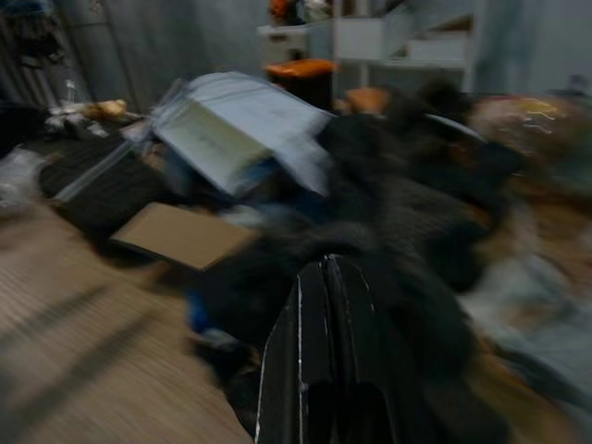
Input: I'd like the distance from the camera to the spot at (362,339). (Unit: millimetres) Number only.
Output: 71
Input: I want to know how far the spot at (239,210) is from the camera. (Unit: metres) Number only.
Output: 0.245
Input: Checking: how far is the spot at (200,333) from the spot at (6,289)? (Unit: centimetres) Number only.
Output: 19.1
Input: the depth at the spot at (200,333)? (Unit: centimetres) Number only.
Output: 18.1
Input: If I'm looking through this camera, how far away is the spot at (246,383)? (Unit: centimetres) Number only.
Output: 16.6
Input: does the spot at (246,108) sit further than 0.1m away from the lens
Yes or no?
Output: Yes.
